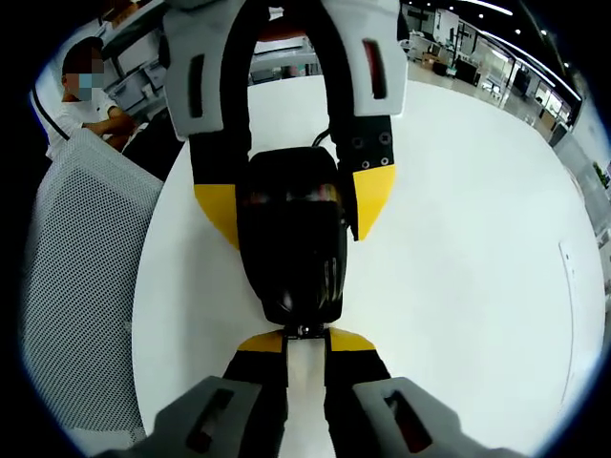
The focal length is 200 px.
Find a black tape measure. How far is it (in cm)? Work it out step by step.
Location: (291, 230)
Edges: (239, 242), (345, 234)
Size in pixels = √((345 - 239)² + (242 - 234)²) = 106 px
True size ≈ 4.4 cm
Distance = focal length × true size / size in pixels = 200 × 4.4 / 106 = 8.3 cm
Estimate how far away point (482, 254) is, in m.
0.133
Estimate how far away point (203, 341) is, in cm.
12.0
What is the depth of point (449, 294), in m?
0.123
